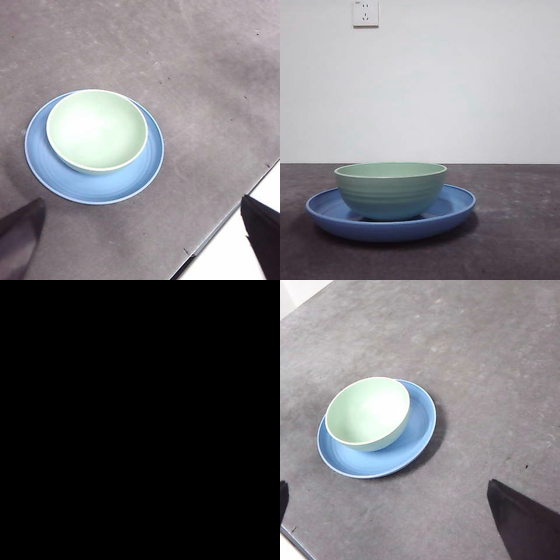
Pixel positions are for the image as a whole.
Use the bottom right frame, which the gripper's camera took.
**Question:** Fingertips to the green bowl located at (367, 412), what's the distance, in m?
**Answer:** 0.36 metres

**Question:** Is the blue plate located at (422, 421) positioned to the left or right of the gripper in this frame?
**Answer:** right

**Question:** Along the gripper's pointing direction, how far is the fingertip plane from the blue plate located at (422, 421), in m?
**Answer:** 0.31 metres

